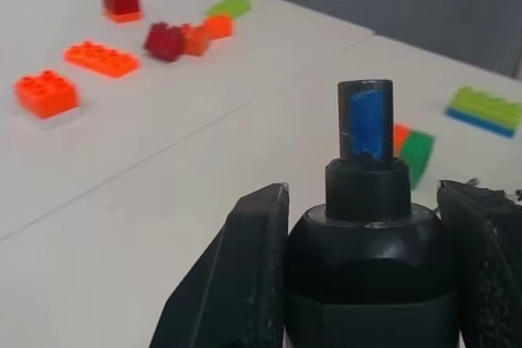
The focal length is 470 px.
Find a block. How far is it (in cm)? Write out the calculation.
Position in the image: (112, 62)
Edge pixels: (69, 48), (134, 70)
Apparent size = sqrt((134 - 69)^2 + (70 - 48)^2) = 69 px
Physical size: about 6.6 cm
Depth = focal length * physical size / apparent size = 470 * 6.6 / 69 = 45.0 cm
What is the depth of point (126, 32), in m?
0.499
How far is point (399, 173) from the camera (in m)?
0.082
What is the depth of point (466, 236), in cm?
8.1
